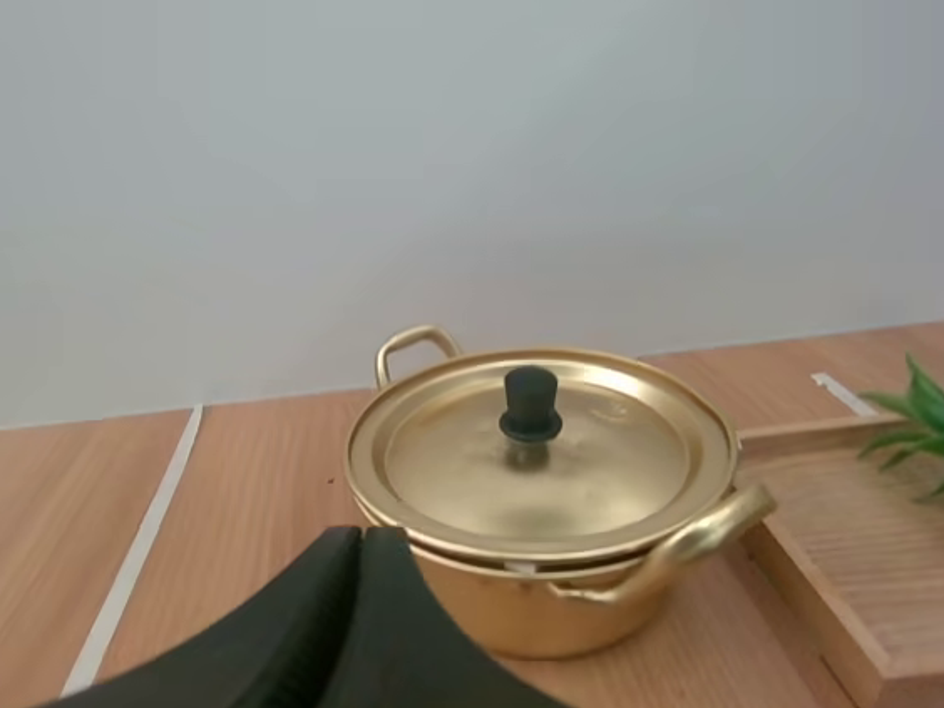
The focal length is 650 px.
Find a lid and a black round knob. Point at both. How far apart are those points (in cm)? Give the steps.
Lid: pixel (544, 456), depth ≈ 27.4 cm
Black round knob: pixel (529, 422), depth ≈ 28.1 cm
Gap across the image ≈ 1.5 cm
Depth gap = 28.1 - 27.4 = 0.7 cm
Distance = sqrt(gap across the image^2 + depth gap^2) = sqrt(1.5^2 + 0.7^2) = 1.7 cm
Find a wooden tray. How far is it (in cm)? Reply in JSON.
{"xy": [861, 556], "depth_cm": 29.7}
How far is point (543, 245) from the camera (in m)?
0.459
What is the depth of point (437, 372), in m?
0.349
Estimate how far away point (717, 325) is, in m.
0.500
